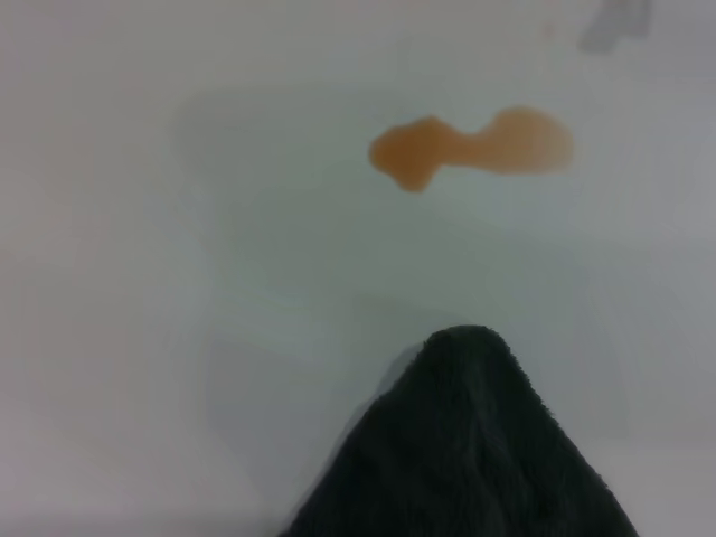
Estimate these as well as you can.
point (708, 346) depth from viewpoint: 26 cm
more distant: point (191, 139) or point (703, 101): Point (703, 101)
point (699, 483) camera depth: 23 cm
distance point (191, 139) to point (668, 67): 22 cm
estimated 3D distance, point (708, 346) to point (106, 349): 21 cm
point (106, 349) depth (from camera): 22 cm
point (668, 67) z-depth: 32 cm
